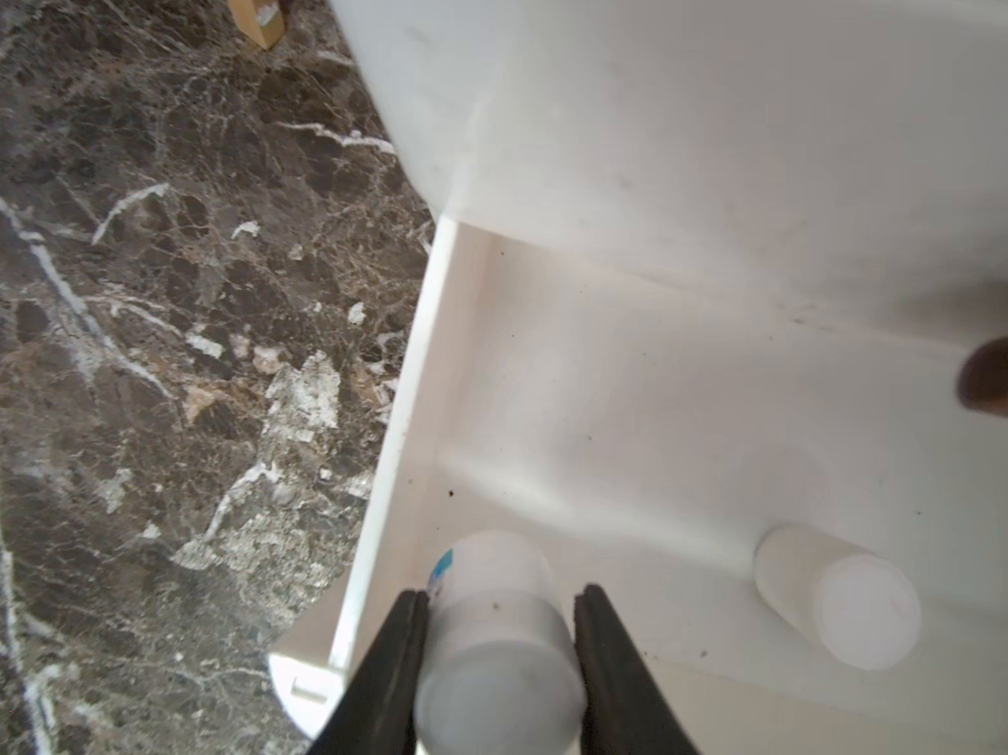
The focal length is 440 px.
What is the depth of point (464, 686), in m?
0.069
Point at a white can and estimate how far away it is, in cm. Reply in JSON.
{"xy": [502, 697], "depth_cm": 6.9}
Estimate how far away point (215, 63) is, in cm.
20.0
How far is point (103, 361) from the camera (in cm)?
19.2
